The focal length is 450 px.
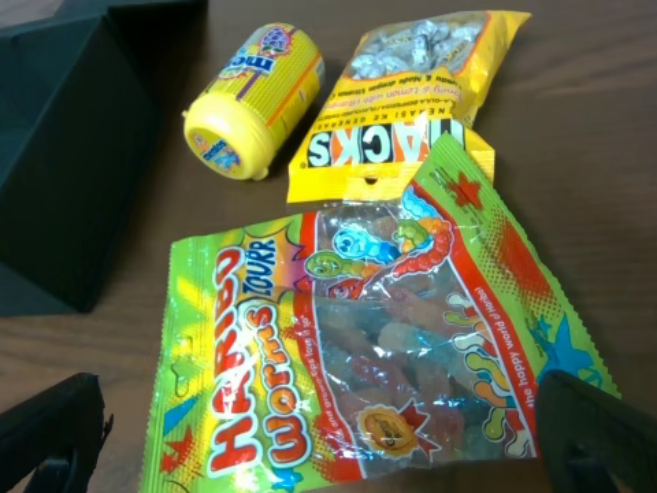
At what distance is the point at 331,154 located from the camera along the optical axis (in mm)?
243

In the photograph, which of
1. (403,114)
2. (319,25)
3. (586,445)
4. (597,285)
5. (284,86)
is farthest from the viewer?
(319,25)

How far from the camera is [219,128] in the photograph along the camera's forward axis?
0.786ft

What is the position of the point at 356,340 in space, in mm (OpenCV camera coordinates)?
(12, 39, 186)

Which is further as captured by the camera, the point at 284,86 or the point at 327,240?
the point at 284,86

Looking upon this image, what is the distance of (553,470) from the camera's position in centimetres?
9.1

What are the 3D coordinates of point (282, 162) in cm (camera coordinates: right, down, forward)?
(-3.0, -5.4, 28.4)

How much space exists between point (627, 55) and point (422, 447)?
10.47 inches

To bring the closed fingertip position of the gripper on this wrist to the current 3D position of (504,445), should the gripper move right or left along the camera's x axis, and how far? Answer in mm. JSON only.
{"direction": "right", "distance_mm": 65}

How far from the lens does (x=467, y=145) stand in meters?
0.214

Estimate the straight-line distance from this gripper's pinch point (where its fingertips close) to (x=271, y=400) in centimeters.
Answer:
9.2

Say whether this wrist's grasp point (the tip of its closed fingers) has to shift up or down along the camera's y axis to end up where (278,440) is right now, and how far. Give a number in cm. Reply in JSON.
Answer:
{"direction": "down", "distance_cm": 4.2}

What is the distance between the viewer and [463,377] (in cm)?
16.8

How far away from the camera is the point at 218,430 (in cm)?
18.3

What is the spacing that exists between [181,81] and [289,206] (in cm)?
17.7

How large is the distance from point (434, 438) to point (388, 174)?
126 millimetres

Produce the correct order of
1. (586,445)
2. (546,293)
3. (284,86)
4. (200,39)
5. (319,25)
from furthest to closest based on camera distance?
(200,39), (319,25), (284,86), (546,293), (586,445)

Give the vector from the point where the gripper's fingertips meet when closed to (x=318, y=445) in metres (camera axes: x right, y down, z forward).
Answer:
(0.000, 0.042, 0.076)

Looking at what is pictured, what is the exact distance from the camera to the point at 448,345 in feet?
0.578

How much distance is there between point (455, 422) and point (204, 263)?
14.7 centimetres

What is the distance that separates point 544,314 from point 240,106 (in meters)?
0.179

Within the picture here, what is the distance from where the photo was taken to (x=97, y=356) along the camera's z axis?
233 millimetres

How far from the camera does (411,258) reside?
0.203 meters

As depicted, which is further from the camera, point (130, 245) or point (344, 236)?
point (130, 245)

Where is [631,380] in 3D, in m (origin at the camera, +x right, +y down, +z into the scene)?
(0.120, 0.053, 0.179)

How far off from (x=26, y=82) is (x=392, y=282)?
1.041 ft

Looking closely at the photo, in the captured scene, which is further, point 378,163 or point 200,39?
point 200,39
